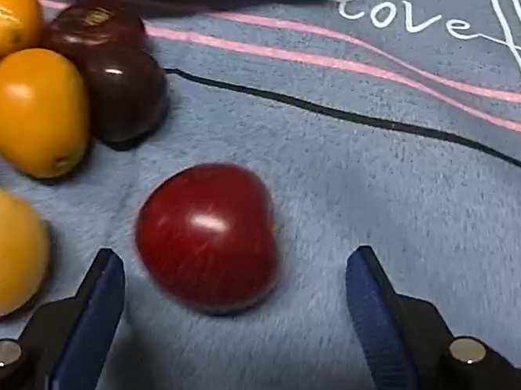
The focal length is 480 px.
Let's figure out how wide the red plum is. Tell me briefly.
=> 3.5cm or so.
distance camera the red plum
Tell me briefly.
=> Roughly 11.1cm from the viewpoint.
